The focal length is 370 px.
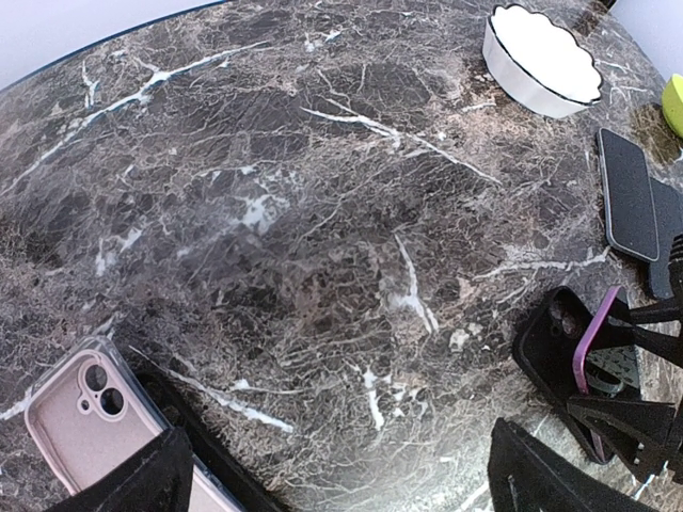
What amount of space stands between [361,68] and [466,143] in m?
0.111

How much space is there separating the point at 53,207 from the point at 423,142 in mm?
295

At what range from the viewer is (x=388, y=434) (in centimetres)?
21.1

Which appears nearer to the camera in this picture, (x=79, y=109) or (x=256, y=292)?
(x=256, y=292)

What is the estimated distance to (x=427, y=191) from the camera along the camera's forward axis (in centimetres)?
26.2

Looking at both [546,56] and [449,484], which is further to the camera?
[546,56]

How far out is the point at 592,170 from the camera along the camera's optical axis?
0.970ft

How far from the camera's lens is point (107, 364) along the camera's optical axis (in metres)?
0.175

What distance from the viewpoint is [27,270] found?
8.21 inches

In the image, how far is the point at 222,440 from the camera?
7.82 inches

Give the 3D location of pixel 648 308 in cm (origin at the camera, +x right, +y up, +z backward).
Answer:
(22.0, -3.6, -18.8)

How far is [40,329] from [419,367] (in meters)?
0.266

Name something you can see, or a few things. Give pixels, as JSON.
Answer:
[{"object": "clear case", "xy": [58, 368]}]

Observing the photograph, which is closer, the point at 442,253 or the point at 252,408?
the point at 252,408

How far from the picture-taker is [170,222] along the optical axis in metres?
0.233

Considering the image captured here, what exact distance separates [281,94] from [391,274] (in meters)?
0.166

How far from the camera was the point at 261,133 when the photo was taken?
25.9 cm

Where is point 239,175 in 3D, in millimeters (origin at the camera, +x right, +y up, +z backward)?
(-66, 58, -248)
